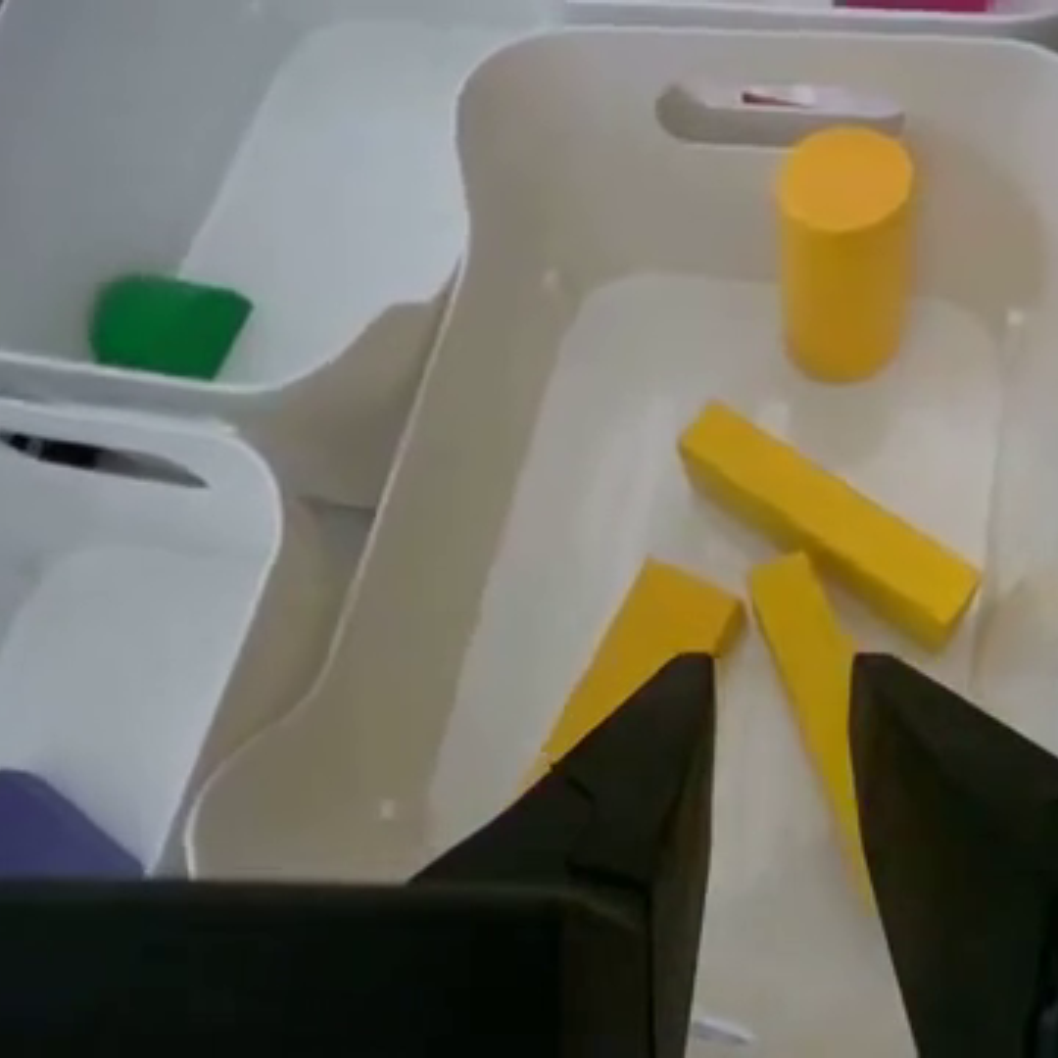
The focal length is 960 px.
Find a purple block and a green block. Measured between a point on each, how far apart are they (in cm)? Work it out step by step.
Purple block: pixel (16, 833), depth ≈ 23.1 cm
Green block: pixel (174, 318), depth ≈ 28.2 cm
Difference across the image ≈ 13.8 cm
Depth difference = 28.2 − 23.1 = 5.1 cm
Total distance = √(difference across the image² + depth difference²) = √(13.8² + 5.1²) = 14.7 cm
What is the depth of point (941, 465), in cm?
24.4
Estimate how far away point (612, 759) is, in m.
0.08
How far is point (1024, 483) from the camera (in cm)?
21.3
